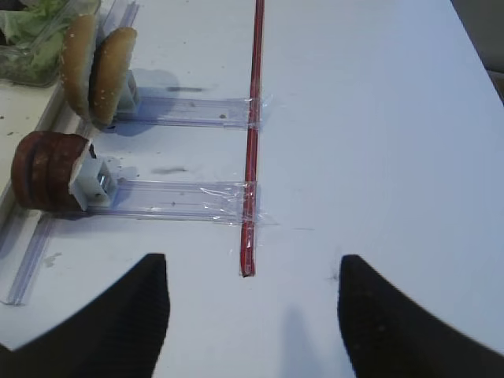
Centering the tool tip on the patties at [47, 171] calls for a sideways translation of 0.130 m to the left.
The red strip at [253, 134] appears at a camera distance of 0.334 m.
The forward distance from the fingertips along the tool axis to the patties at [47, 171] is 0.133 m.
